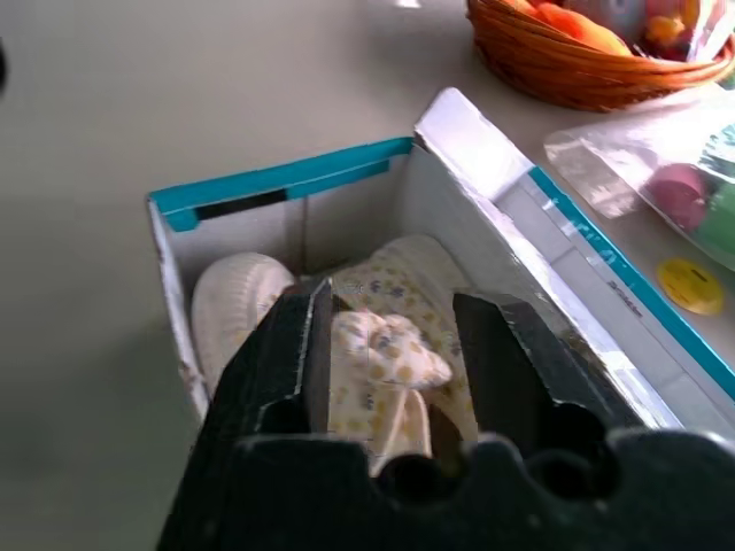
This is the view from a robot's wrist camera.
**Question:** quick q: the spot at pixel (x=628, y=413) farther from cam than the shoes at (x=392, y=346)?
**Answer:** no

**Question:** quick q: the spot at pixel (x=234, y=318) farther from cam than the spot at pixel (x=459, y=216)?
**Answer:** no

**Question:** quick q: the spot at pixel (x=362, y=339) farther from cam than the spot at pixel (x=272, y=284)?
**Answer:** no

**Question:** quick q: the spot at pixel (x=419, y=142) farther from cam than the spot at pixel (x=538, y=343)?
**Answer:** yes

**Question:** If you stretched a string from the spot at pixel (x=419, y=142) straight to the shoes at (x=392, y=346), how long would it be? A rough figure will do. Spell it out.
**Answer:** eleven centimetres

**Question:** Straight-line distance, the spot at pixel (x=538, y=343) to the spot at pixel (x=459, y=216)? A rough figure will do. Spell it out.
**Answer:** sixteen centimetres

